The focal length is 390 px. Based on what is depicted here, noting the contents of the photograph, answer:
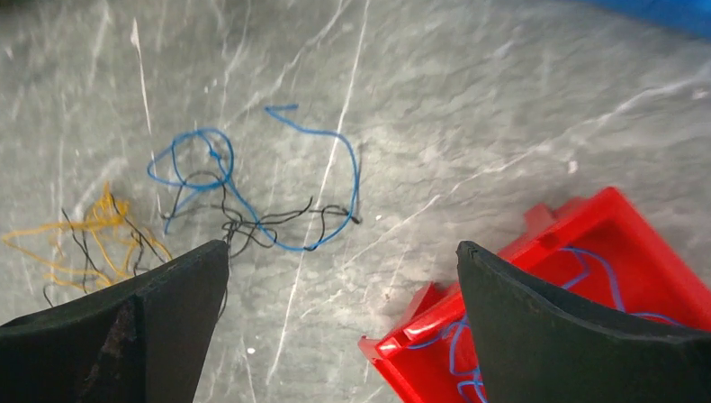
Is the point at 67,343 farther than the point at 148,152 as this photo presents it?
No

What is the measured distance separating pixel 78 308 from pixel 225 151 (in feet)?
0.845

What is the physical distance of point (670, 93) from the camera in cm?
21.5

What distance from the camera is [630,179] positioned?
228 mm

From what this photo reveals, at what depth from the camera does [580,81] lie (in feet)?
0.753

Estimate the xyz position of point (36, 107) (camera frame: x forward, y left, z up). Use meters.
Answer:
(0.401, 0.332, 0.098)

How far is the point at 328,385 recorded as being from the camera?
321 millimetres

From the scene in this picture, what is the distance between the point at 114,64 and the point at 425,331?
0.357 meters

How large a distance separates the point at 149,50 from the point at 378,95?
0.215 m

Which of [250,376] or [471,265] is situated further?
[250,376]

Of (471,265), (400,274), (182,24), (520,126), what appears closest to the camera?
(471,265)

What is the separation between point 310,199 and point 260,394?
0.188 m

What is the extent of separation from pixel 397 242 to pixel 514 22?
0.162 m

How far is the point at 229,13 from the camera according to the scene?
12.06 inches

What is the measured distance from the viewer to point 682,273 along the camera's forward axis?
0.520 ft

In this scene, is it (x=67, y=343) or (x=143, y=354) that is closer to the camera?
(x=67, y=343)

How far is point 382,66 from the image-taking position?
0.270 metres

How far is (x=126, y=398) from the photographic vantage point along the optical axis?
83mm

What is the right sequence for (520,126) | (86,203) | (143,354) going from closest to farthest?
(143,354)
(520,126)
(86,203)

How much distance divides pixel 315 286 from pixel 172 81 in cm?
21.4

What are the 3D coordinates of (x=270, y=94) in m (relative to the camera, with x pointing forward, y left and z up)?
(0.303, 0.066, 0.084)

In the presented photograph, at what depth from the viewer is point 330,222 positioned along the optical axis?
0.300 metres

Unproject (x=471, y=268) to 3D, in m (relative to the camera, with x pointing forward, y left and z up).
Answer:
(0.129, -0.038, -0.022)
